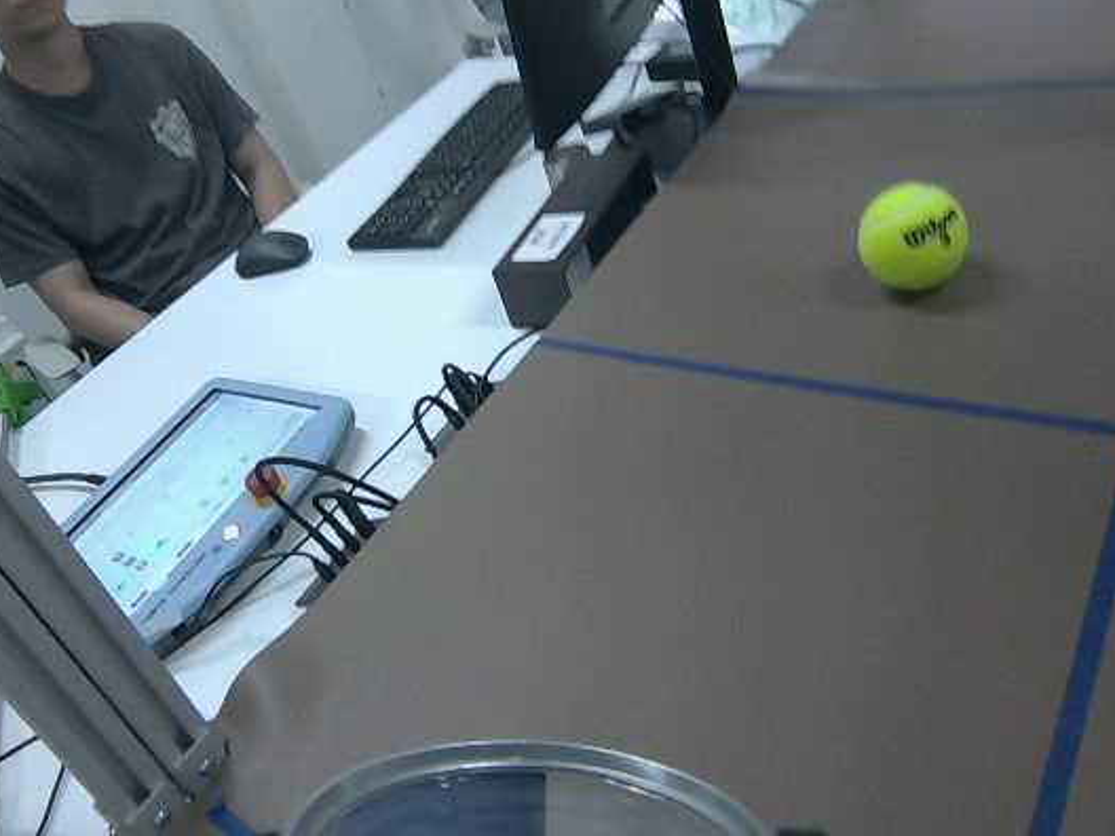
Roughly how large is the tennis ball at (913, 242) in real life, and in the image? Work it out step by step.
Physical size: about 7.3 cm
Opposite edges: (913, 182), (913, 290)
Apparent size = 290 - 182 = 108 px
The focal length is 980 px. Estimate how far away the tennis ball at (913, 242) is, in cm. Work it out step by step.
Depth = focal length * physical size / apparent size = 980 * 7.3 / 108 = 66.2 cm
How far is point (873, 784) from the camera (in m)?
0.42
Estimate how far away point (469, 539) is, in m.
0.62
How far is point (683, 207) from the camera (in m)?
0.85
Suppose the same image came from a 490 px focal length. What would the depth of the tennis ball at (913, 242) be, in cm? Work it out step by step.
Depth = focal length * physical size / apparent size = 490 * 7.3 / 108 = 33.1 cm
